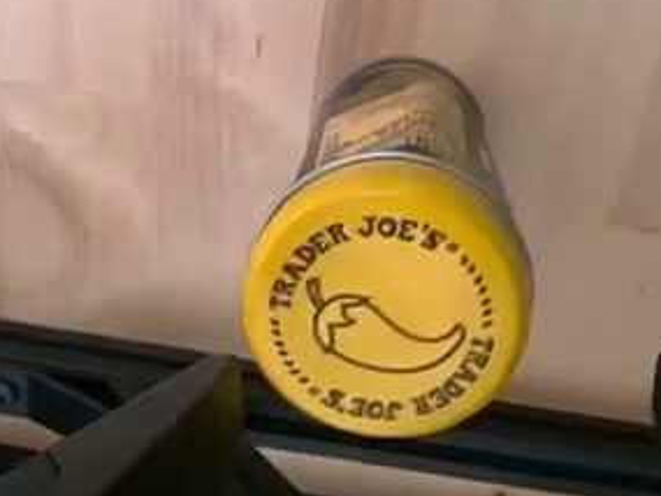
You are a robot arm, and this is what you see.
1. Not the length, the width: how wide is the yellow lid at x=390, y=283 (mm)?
approx. 46 millimetres
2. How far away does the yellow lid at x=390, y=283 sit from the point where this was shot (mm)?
approx. 122 millimetres
